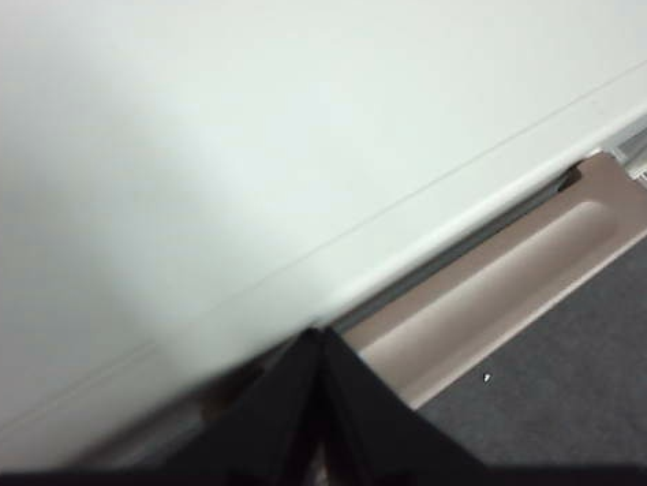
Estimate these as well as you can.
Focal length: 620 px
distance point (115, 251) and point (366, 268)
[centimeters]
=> 5.4cm
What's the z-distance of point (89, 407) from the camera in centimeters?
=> 11.7cm
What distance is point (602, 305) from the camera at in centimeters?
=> 38.0cm
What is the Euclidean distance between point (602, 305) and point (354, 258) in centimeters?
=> 29.5cm
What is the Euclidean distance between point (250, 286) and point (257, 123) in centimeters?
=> 4.2cm
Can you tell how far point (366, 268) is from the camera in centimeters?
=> 13.6cm
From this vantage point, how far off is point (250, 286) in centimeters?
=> 13.1cm
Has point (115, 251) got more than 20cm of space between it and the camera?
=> No
